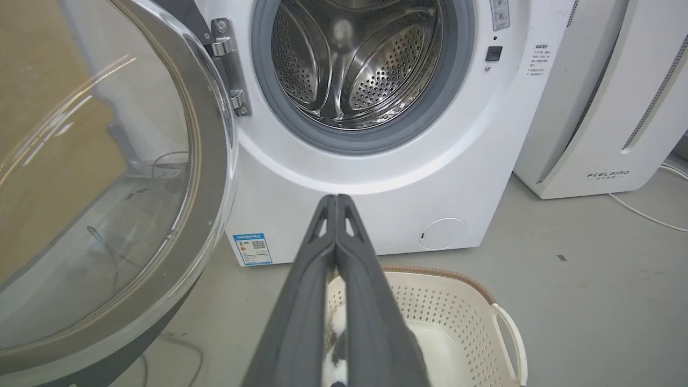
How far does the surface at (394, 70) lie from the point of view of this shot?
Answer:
Close to 70.3 centimeters.
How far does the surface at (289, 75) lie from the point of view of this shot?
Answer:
Close to 74.5 centimeters.
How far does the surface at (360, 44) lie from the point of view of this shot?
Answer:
Close to 71.0 centimeters.
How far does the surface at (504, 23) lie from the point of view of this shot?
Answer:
Close to 37.9 centimeters.
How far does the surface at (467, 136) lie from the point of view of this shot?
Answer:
Close to 48.2 centimeters.
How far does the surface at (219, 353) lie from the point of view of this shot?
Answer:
Close to 52.0 centimeters.
